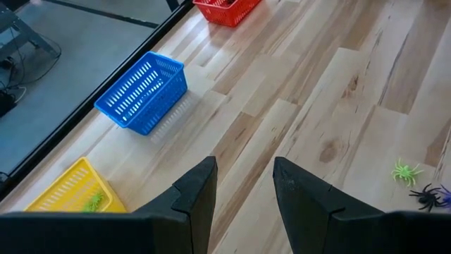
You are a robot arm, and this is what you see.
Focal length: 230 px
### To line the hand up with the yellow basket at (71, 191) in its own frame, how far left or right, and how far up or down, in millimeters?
Left 262 millimeters and down 165 millimeters.

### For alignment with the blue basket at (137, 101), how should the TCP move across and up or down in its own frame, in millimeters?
Left 199 millimeters and down 54 millimeters.

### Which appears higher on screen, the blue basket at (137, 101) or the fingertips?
The blue basket at (137, 101).

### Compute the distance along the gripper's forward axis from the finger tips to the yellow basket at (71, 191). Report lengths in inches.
8.3 inches.

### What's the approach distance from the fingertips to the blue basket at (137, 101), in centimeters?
36.8 centimeters.

